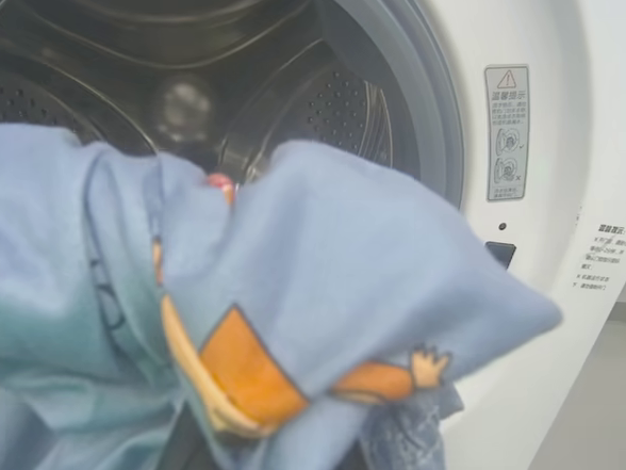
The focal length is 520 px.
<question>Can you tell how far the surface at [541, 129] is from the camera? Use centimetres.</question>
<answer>Around 30.3 cm.</answer>
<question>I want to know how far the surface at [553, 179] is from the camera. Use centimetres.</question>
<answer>Roughly 31.6 cm from the viewpoint.</answer>
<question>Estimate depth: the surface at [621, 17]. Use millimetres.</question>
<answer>The depth is 268 mm.</answer>
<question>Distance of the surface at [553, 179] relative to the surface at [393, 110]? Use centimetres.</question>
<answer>Looks like 10.8 cm.</answer>
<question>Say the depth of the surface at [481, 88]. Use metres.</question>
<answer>It's about 0.284 m away.</answer>
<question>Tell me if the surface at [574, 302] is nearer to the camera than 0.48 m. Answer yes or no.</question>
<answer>Yes.</answer>
